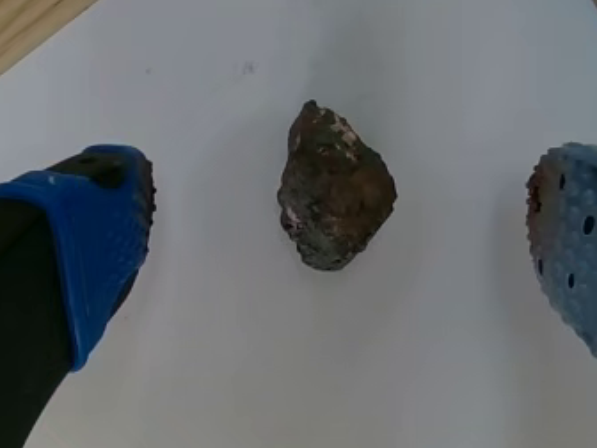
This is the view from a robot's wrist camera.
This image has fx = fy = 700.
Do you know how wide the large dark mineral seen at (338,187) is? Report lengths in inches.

Something like 0.8 in.

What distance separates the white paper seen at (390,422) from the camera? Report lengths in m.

Looks like 0.143 m.

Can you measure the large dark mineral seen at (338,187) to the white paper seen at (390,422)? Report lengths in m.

The distance is about 0.060 m.

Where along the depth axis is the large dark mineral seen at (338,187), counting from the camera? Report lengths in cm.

Its depth is about 11.1 cm.

